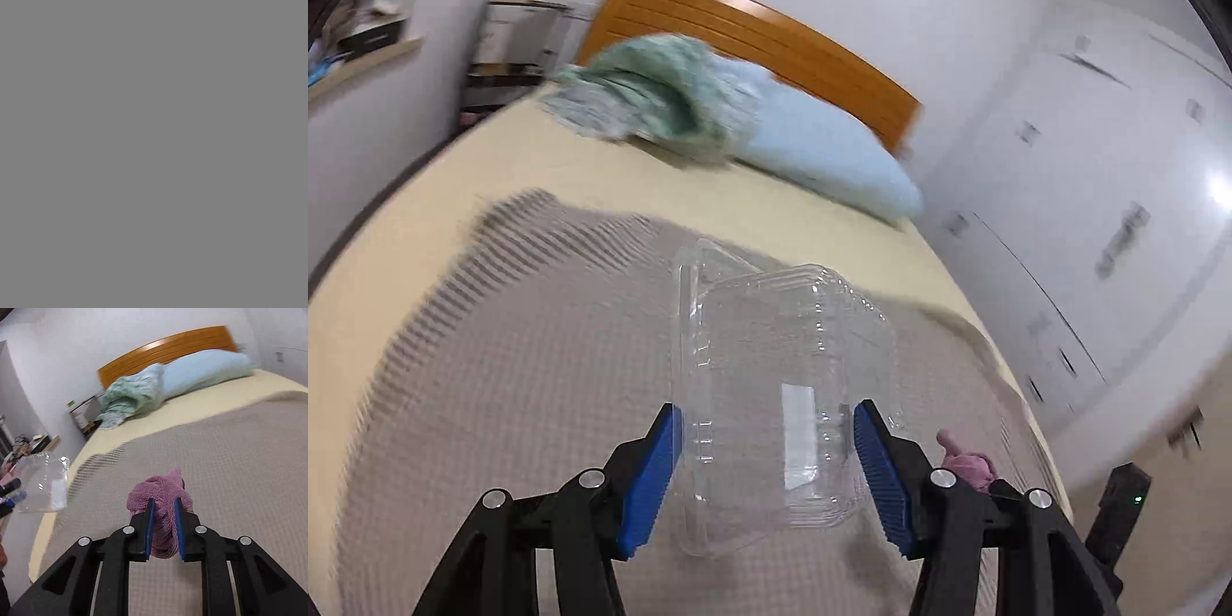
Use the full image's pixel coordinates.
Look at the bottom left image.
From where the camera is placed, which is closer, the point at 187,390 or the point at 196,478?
the point at 196,478

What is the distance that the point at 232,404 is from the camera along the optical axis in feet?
2.04

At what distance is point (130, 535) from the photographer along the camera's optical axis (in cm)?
7.0

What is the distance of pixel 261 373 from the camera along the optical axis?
0.85 meters

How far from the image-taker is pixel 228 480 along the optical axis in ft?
1.09

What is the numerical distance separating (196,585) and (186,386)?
114.4 cm

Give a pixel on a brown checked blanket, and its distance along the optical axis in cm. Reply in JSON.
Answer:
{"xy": [249, 455], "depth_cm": 35.9}

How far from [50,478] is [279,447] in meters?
0.65

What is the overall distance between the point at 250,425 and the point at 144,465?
42.7cm

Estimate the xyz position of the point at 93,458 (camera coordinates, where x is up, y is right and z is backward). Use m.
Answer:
(0.019, -0.316, -0.716)

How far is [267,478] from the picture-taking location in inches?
10.92

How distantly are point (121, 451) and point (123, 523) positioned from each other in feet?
1.26

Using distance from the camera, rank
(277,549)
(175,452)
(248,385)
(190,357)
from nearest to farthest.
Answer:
1. (277,549)
2. (175,452)
3. (248,385)
4. (190,357)

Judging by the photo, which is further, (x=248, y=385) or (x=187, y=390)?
(x=187, y=390)

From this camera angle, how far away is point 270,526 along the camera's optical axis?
0.20 metres

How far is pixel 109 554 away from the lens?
5.5 cm

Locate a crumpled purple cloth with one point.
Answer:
(163, 497)

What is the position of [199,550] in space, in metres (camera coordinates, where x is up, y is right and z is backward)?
(-0.043, 0.022, -0.060)

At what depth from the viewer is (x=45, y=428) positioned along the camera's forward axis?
127.9cm
